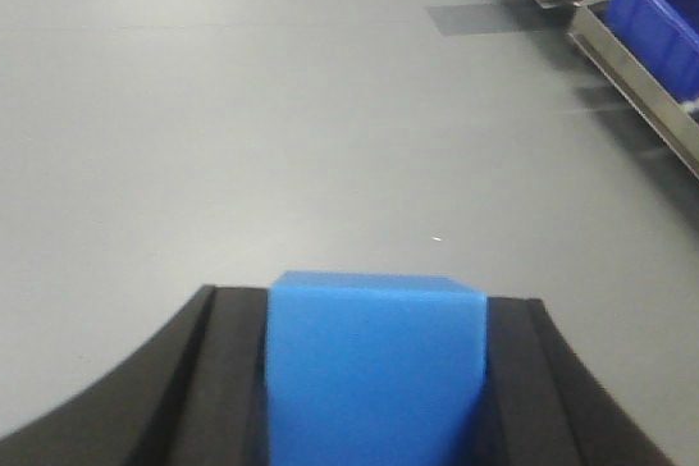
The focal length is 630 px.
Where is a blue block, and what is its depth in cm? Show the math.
Location: (377, 392)
Endpoints: (268, 391), (478, 398)
Size in the image = sqrt((478 - 268)^2 + (398 - 391)^2) = 210 px
Real size ≈ 3.8 cm
Depth = focal length * real size / size in the image = 630 * 3.8 / 210 = 11.4 cm
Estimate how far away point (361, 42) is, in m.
1.693
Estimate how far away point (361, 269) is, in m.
1.257
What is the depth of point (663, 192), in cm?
156.1
